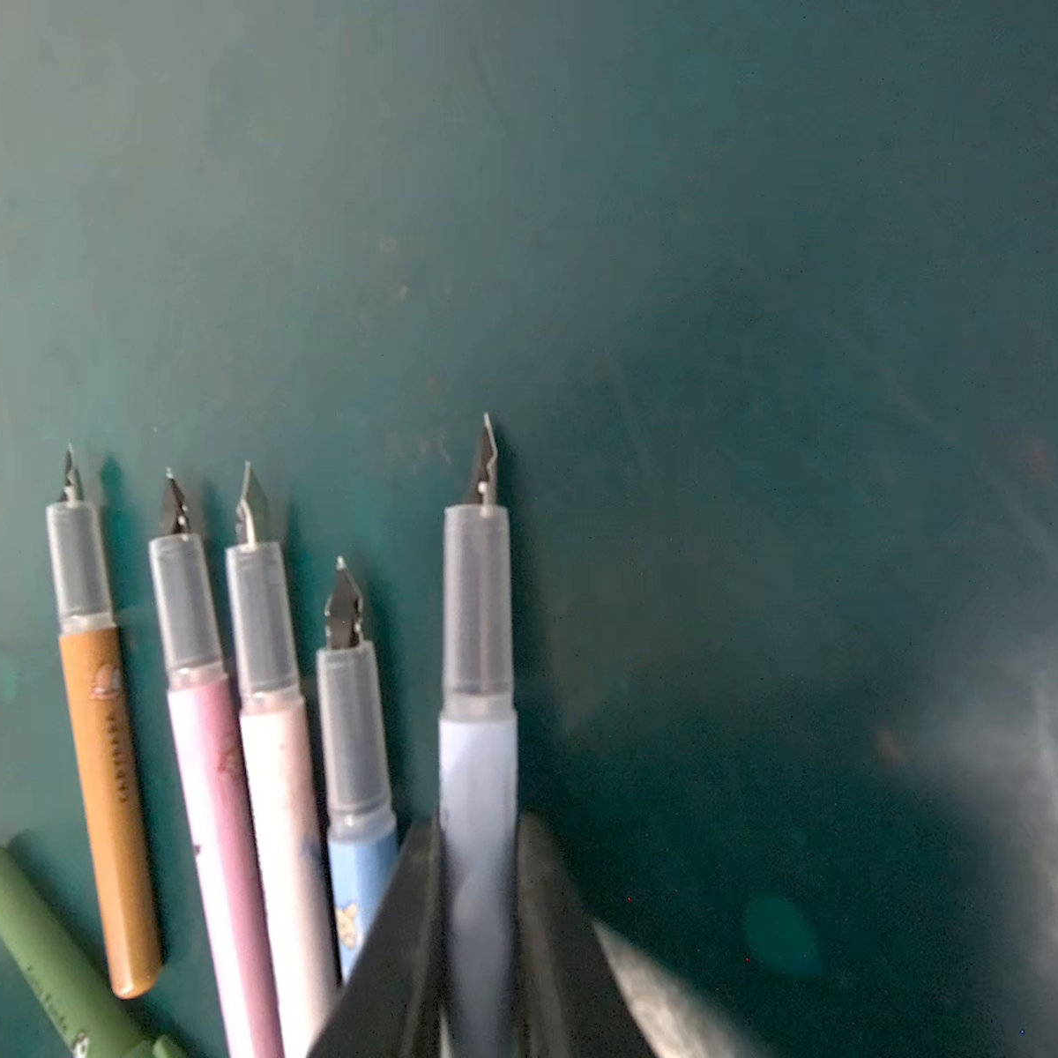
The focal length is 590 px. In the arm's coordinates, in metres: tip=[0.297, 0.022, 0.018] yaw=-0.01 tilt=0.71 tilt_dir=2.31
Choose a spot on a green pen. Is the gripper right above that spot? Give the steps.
Green pen: at (75, 997)
Going straight down, the gripper lands at: (477, 850)
Offset right in the picture ≈ -0.115 m
Offset up in the picture ≈ -0.061 m
Picture right, in the arm's axes = (cos(yaw), sin(yaw)) = (cos(-0.01), sin(-0.01)) = (1.000, -0.010)
Picture up, in the arm's axes = (-sin(yaw), cos(yaw)) = (0.010, 1.000)
Move = offset right × picture right + offset up × picture up = -0.115 × (1.000, -0.010) + (-0.061) × (0.010, 1.000) = (-0.116, -0.060) m
Target = tip + move = (0.297, 0.022) + (-0.116, -0.060) = (0.181, -0.038) m
Distance to move = √((-0.116)² + (-0.060)²) = 0.131 m
Lined up (within 0.02 m)? 0.131 ≥ 0.02, so no
